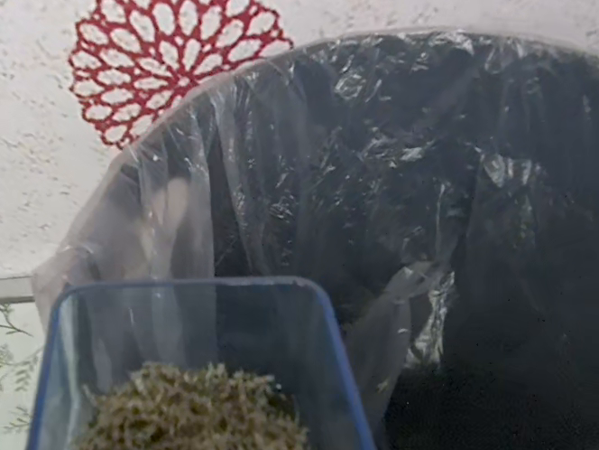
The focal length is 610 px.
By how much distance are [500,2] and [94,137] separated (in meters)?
0.311

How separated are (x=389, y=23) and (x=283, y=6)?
75 mm

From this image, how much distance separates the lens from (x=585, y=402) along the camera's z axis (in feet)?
0.841

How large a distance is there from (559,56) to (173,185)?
0.149 m

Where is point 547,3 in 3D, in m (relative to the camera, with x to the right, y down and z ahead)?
(0.162, -0.141, 0.438)

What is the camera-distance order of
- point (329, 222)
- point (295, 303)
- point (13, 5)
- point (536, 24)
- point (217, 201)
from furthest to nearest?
point (536, 24) > point (13, 5) > point (329, 222) > point (217, 201) > point (295, 303)

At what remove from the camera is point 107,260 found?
185 millimetres

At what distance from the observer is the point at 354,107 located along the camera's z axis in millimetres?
262

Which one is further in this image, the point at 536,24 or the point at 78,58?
the point at 536,24

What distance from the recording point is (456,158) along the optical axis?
28.1 centimetres

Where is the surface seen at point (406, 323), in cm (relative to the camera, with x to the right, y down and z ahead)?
(4.6, 4.1, 29.2)

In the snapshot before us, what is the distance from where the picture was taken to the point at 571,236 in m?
0.264

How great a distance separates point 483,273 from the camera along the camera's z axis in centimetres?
29.7

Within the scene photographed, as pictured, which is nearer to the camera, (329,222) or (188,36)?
(329,222)

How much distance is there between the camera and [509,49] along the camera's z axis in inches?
9.64

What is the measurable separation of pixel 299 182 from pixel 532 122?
3.73 inches

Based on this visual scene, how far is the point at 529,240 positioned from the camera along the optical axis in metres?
0.278
